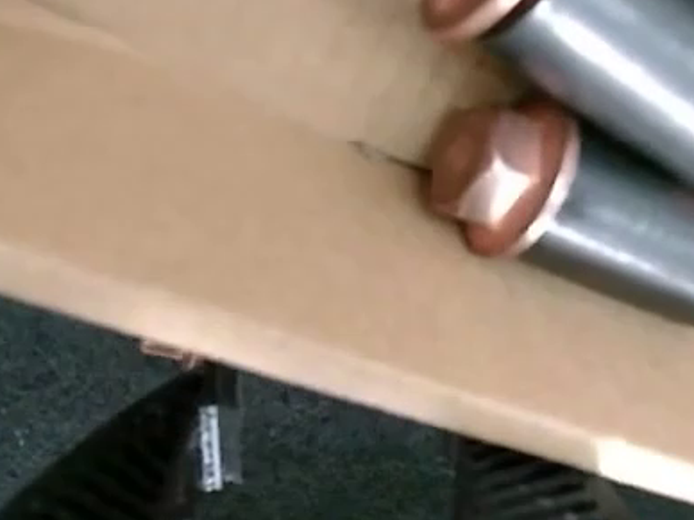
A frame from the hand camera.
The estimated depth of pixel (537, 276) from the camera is 11 cm.
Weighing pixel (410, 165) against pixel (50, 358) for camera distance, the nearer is pixel (410, 165).
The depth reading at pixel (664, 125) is 9 cm.
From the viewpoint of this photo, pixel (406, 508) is 16 cm away.
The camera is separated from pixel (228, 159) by 10 cm.
